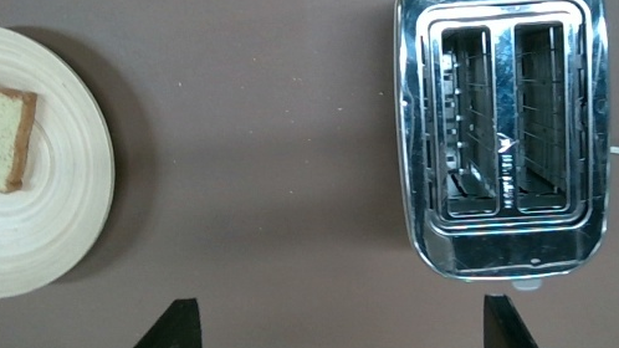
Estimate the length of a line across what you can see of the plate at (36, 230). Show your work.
Real size ≈ 26.8 cm
Opposite edges: (44, 46), (44, 285)
Size in the image = 285 - 46 = 239 px
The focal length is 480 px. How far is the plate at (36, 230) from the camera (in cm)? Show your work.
Depth = focal length × real size / size in the image = 480 × 26.8 / 239 = 53.8 cm
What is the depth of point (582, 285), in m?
0.548
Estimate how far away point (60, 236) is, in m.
0.538
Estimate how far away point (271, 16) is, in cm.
52.4
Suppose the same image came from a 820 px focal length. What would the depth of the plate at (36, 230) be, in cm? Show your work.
Depth = focal length × real size / size in the image = 820 × 26.8 / 239 = 91.9 cm
